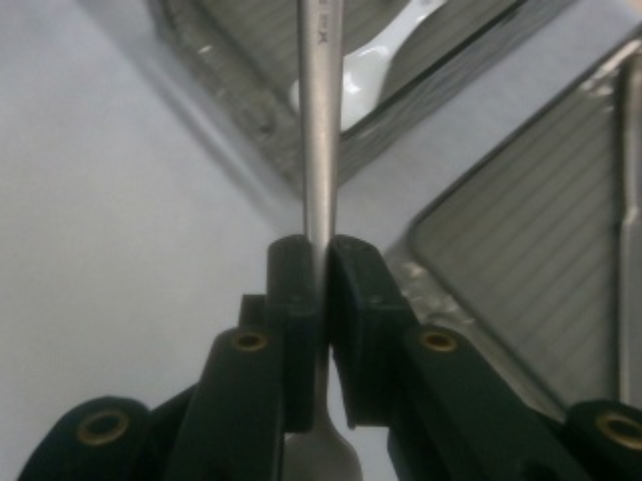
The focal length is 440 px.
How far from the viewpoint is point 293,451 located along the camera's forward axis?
8.6 cm

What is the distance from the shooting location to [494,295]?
0.793 ft

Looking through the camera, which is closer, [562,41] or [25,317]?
[25,317]

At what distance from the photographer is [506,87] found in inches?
10.85

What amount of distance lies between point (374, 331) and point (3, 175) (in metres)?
0.243

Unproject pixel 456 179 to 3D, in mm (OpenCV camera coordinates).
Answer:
(76, -35, 257)

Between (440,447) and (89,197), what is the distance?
0.227 metres

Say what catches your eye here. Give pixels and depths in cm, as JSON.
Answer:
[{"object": "metal utensil handle", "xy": [317, 131], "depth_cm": 8.7}]

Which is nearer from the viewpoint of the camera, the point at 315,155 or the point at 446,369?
the point at 446,369

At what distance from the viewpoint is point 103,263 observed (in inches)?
8.62

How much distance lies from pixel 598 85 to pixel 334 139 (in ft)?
0.878

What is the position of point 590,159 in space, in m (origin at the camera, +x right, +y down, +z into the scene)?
(0.157, -0.048, 0.270)

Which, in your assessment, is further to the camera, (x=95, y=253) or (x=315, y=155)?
(x=95, y=253)

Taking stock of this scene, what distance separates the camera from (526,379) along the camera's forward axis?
23.3 centimetres

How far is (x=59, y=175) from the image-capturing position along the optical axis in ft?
0.745

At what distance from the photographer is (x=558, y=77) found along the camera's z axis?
282 mm

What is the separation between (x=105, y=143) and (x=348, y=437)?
20.3 cm

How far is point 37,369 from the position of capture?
0.202 meters
